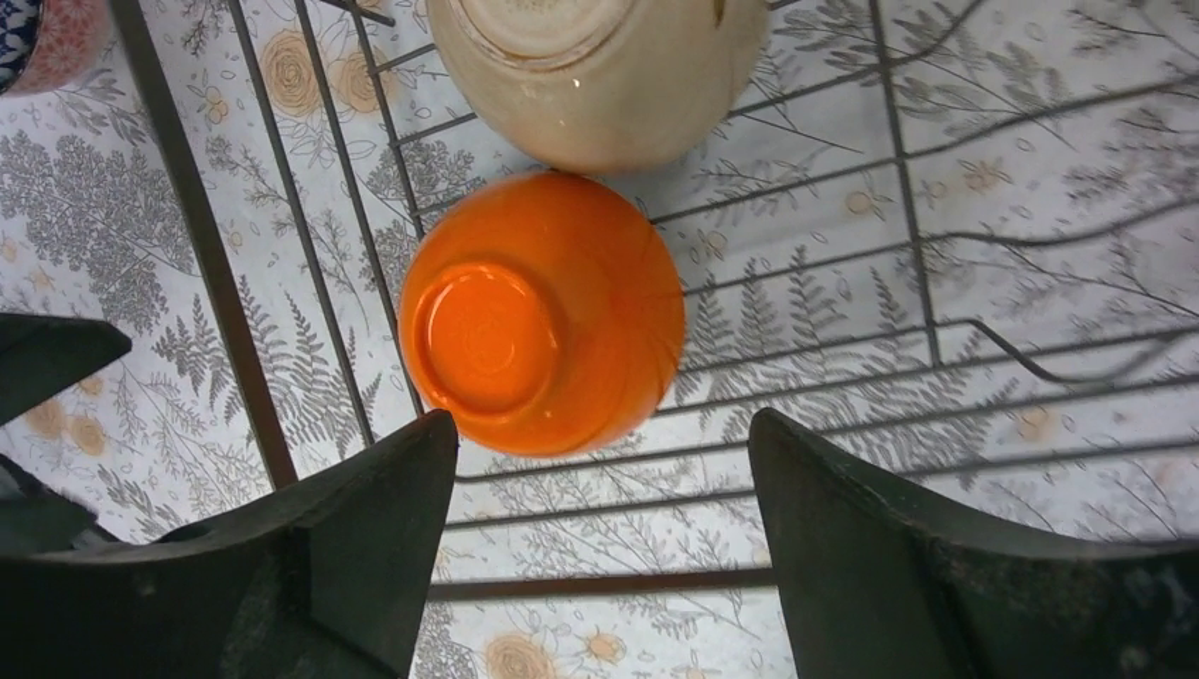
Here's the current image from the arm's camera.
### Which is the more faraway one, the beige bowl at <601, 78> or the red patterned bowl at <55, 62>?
The red patterned bowl

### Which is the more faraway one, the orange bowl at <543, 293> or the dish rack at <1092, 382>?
The dish rack

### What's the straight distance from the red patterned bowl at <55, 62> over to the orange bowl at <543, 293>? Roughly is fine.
27 cm

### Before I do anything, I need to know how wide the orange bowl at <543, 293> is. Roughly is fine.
10 cm

